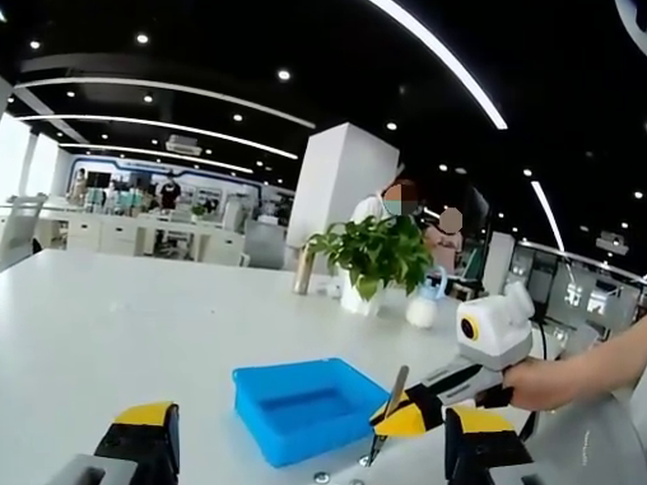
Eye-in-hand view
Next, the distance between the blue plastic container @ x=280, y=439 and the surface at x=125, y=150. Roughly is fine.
Around 20 feet.
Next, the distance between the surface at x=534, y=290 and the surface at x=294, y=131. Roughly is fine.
Around 18 feet.
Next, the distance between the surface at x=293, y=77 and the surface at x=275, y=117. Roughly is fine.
Around 4 feet.
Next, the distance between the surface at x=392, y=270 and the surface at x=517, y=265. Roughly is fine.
Around 19 feet.
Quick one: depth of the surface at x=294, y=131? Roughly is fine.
Around 13 feet.
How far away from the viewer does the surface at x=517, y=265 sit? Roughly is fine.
Around 16 feet.
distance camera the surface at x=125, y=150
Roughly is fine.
Around 14 feet.
